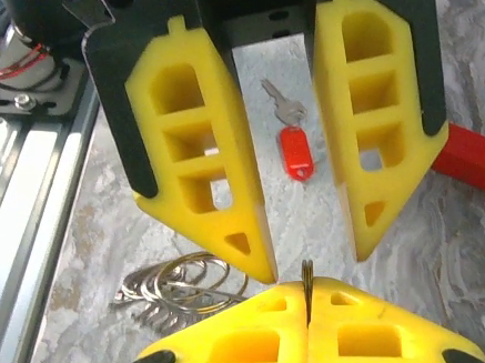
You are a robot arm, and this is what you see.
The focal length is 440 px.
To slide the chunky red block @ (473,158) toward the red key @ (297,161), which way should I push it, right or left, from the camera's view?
left
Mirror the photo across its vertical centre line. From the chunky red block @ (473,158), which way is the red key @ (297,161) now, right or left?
right
